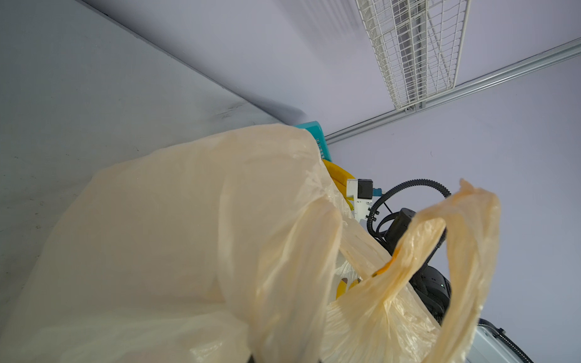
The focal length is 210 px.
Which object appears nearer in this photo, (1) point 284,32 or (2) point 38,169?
(2) point 38,169

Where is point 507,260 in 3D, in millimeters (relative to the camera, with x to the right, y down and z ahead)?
(613, 209, 610)

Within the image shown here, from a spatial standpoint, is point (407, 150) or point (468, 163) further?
point (407, 150)

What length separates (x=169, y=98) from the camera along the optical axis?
0.35m

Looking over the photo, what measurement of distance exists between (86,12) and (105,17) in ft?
0.07

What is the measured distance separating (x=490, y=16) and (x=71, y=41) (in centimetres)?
71.7

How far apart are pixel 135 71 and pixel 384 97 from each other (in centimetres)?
66.2

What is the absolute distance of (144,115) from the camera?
31.2 centimetres

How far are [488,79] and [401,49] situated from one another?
38.4 centimetres

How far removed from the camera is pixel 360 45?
17.93 inches

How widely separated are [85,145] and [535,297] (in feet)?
3.31

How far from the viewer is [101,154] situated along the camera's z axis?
0.26 metres

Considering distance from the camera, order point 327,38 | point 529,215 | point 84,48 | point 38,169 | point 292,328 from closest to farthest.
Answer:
point 292,328 → point 38,169 → point 84,48 → point 327,38 → point 529,215

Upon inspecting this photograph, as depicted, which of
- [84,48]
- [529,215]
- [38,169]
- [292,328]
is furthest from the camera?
[529,215]

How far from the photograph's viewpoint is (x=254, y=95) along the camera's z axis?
55.5 centimetres

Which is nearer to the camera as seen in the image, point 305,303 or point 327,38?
point 305,303

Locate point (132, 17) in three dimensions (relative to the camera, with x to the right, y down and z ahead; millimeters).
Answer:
(-245, -237, 318)

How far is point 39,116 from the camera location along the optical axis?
218mm

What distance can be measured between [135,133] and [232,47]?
23.6 cm

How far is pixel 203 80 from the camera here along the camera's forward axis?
42.2cm

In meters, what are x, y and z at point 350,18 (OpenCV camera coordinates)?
(0.110, -0.284, 0.390)

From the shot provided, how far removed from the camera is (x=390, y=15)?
382 millimetres

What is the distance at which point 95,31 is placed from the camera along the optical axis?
0.916 ft
